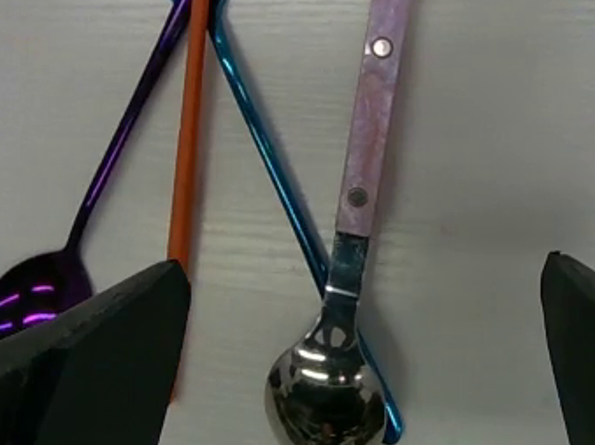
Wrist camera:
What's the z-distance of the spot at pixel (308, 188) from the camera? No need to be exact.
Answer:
232 millimetres
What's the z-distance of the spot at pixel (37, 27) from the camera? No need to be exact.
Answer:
245 millimetres
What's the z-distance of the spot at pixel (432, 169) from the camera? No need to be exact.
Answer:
217 millimetres
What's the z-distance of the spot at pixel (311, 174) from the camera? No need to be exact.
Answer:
230 millimetres
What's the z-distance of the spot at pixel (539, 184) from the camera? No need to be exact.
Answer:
208 millimetres
